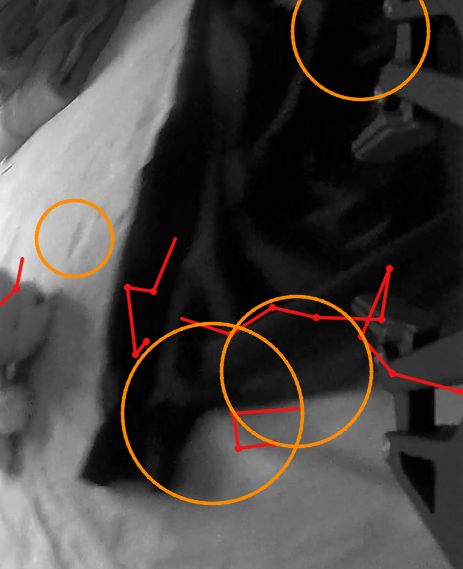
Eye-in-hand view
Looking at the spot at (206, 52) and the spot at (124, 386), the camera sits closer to the spot at (124, 386).
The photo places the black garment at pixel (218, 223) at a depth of 29.8 centimeters.
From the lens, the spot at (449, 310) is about 18.0 centimeters away.
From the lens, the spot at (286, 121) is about 27.4 centimeters away.
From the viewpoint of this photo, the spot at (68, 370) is 42.3 centimeters away.
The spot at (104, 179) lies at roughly 53.6 centimeters from the camera.
